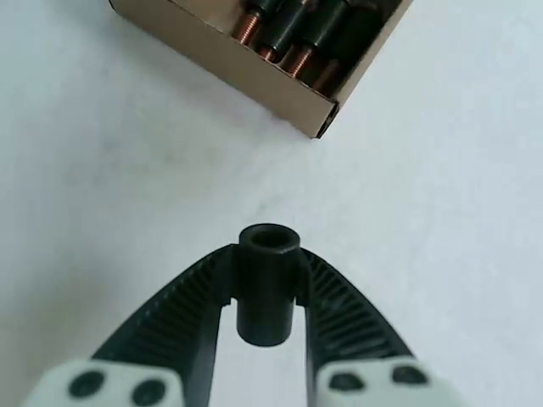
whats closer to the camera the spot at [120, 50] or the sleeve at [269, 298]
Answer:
The sleeve at [269, 298]
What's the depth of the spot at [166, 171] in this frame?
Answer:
0.222 m
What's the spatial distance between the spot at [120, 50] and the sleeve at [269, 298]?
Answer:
0.183 m
